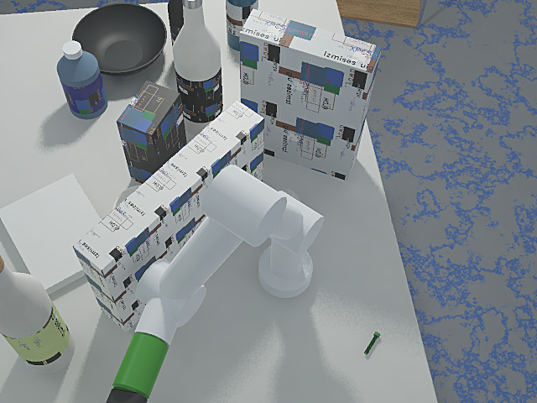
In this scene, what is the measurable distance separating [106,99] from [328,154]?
42.3cm

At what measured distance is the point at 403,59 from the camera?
2.416 meters

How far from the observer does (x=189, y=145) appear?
100.3 cm

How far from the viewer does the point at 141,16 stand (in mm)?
1379

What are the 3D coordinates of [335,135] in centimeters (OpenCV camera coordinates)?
(10.7, -10.5, 114.6)

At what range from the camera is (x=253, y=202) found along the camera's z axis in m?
0.756

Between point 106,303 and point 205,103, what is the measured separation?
1.240ft

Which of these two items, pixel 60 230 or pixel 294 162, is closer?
pixel 60 230

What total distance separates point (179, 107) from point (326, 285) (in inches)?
14.47

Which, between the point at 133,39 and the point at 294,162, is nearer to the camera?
the point at 294,162

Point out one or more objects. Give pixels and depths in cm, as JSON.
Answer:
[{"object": "bowl", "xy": [122, 38], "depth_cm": 139.0}]

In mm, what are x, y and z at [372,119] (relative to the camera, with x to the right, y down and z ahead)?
(333, -261, 2281)

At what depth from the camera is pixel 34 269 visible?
111.5 cm

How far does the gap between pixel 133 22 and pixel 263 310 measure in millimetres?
638

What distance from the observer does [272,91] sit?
1112 mm

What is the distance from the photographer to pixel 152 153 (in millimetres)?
1121

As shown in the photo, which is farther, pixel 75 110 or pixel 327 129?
pixel 75 110

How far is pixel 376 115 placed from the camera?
7.512ft
